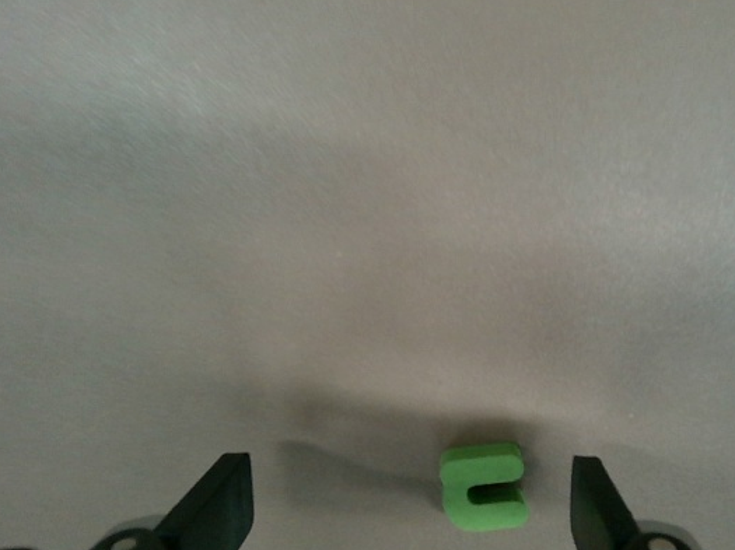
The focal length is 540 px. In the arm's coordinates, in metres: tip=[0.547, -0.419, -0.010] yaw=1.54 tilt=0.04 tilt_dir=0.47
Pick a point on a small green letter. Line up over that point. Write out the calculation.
Small green letter: pixel (485, 487)
Going straight down, the gripper lands at: (411, 486)
Gap right in the image ≈ 0.022 m
Gap up in the image ≈ 0.001 m
Image right, in the arm's axes = (cos(yaw), sin(yaw)) = (cos(1.54), sin(1.54)) = (0.031, 1.000)
Image up, in the arm's axes = (-sin(yaw), cos(yaw)) = (-1.000, 0.031)
Move = gap right × image right + gap up × image up = 0.022 × (0.031, 1.000) + 0.001 × (-1.000, 0.031) = (0.000, 0.022) m
Target = tip + move = (0.547, -0.419) + (0.000, 0.022) = (0.547, -0.397) m
Distance to move = √(0.000² + 0.022²) = 0.022 m
Already lined up (within 0.02 m)? 0.022 ≥ 0.02, so no
